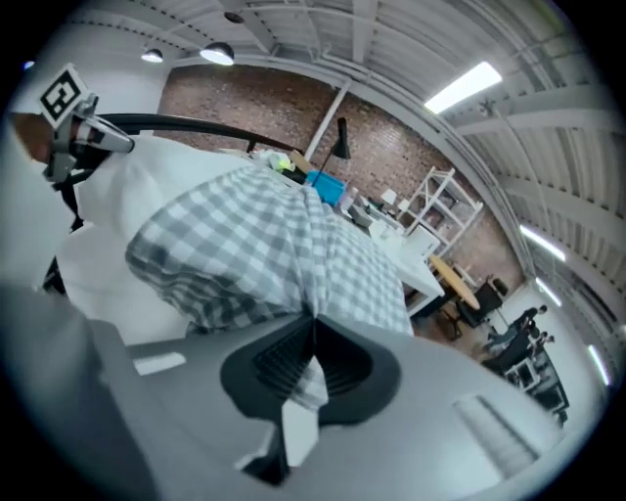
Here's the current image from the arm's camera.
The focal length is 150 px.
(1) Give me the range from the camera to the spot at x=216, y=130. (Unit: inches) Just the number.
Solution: 28.4
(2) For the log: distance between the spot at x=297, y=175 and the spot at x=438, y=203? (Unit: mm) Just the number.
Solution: 2371
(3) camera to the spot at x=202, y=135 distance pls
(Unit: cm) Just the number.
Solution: 260.2
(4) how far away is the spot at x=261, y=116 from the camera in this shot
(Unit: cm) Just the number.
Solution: 232.2
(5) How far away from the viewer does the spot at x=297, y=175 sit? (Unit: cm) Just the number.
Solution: 76.4
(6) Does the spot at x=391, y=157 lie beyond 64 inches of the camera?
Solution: yes
